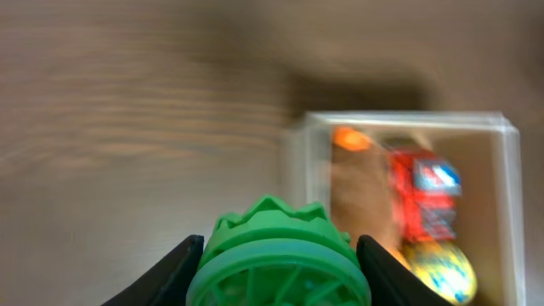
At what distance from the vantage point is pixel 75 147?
271 millimetres

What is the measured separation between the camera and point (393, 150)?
28.9 cm

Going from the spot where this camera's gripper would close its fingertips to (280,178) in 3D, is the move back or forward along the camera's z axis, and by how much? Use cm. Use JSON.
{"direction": "forward", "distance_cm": 21.4}

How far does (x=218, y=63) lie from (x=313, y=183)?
0.558 ft

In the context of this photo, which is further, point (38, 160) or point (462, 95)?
point (462, 95)

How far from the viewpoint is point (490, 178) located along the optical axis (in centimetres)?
34.5

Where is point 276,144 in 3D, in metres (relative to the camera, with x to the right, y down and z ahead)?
(0.003, -0.010, 0.310)

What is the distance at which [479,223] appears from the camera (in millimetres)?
336

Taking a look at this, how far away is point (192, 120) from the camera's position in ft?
0.965

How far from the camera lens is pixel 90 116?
275 mm

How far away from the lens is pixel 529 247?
36.8cm

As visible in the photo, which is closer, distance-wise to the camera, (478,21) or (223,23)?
(223,23)

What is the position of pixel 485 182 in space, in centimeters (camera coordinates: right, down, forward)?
(26.7, 3.6, 34.4)

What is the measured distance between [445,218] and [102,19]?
0.407 m

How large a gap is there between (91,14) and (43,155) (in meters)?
0.151

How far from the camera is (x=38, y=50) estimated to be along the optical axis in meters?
0.269

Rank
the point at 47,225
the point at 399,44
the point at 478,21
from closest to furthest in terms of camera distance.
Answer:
the point at 47,225 → the point at 399,44 → the point at 478,21

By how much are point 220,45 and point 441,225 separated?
30.0 cm

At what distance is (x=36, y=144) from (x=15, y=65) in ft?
0.259

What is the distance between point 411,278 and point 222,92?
0.271 metres

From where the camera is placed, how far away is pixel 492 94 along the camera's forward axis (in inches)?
14.63

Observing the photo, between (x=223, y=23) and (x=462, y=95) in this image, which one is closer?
(x=223, y=23)

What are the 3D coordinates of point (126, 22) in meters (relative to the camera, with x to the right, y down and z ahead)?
(-0.155, -0.137, 0.286)

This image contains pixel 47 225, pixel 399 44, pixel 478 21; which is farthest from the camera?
pixel 478 21

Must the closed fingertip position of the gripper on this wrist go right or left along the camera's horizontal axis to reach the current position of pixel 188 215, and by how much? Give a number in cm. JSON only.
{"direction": "left", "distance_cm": 8.9}

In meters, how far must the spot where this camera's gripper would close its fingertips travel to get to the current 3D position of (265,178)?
0.211

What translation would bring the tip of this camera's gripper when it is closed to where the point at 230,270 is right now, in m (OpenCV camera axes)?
(-0.010, -0.003, -0.024)
